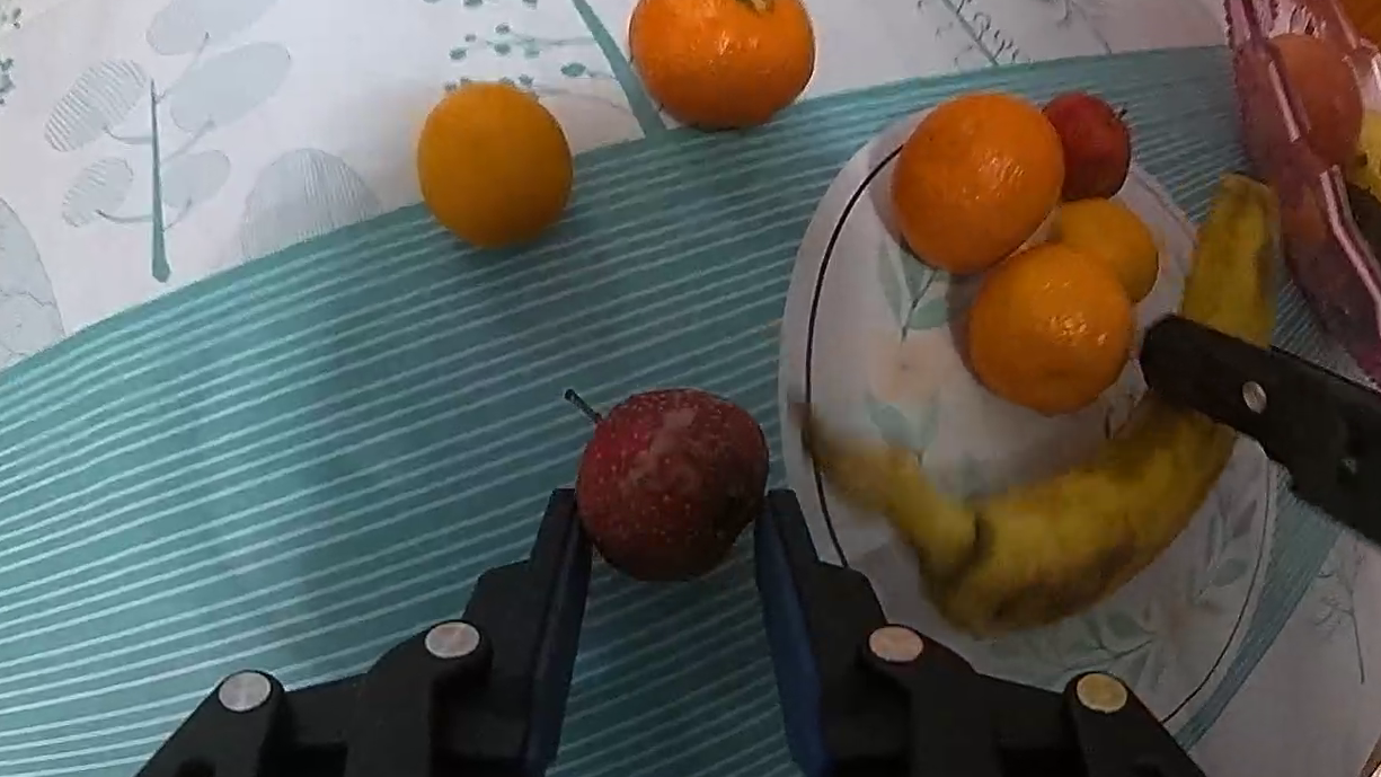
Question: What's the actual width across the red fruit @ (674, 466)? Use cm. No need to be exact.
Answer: 3

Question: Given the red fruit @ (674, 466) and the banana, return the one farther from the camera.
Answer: banana

